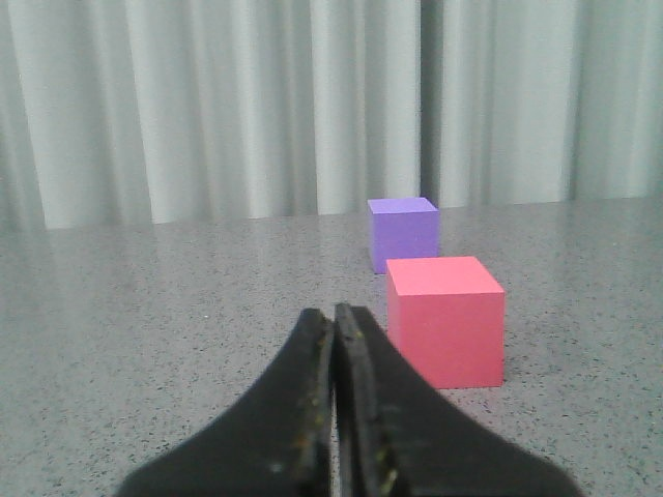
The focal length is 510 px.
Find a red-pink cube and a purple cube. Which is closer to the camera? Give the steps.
Red-pink cube: pixel (445, 300), depth ≈ 28.7 cm
Purple cube: pixel (404, 223), depth ≈ 47.4 cm
Comparison: 28.7 < 47.4
Closer to the camera: red-pink cube
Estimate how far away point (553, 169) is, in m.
0.73
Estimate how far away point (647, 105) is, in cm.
70.4
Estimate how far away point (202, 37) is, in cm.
68.1
